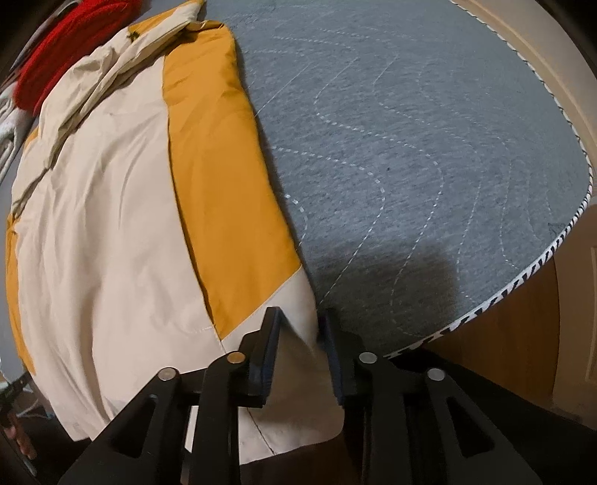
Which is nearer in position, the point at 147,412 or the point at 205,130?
the point at 147,412

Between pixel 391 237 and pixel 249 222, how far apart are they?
0.09m

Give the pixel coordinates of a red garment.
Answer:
(67,45)

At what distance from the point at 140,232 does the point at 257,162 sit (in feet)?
0.31

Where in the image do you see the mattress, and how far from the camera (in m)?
[429,149], 0.138 m

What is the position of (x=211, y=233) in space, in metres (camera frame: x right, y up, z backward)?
(-0.053, 0.011, -0.132)

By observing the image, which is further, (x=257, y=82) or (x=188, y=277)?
(x=257, y=82)

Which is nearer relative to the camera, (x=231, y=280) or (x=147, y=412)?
(x=147, y=412)

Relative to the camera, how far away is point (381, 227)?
0.13 metres

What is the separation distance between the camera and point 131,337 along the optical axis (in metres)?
0.13

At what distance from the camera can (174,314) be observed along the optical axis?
0.13 m

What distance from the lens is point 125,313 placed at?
129mm

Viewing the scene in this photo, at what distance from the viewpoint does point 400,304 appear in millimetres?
127

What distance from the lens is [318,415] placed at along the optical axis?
0.379 ft

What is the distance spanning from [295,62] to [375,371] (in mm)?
235

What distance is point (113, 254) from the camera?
135 millimetres

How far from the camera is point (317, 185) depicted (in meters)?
0.14

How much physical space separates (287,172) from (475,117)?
7.38 inches

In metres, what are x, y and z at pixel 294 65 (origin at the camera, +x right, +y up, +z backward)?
(-0.004, 0.170, -0.157)
